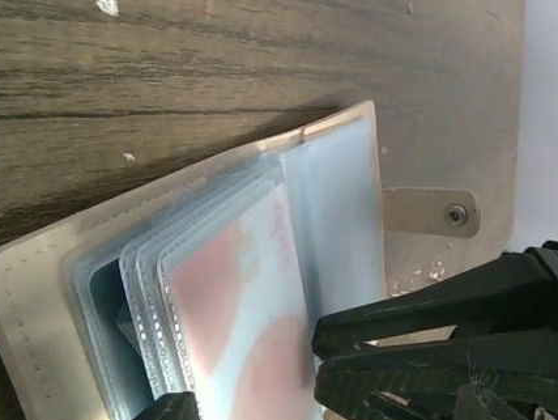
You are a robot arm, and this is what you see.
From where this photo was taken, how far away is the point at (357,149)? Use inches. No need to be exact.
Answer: 8 inches, roughly.
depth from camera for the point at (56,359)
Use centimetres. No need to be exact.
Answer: The point at (56,359) sits about 9 centimetres away.
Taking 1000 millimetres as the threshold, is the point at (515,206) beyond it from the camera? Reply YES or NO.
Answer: NO
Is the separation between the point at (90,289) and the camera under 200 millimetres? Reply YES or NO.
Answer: YES
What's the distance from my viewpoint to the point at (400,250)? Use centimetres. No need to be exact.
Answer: It's roughly 27 centimetres from the lens.
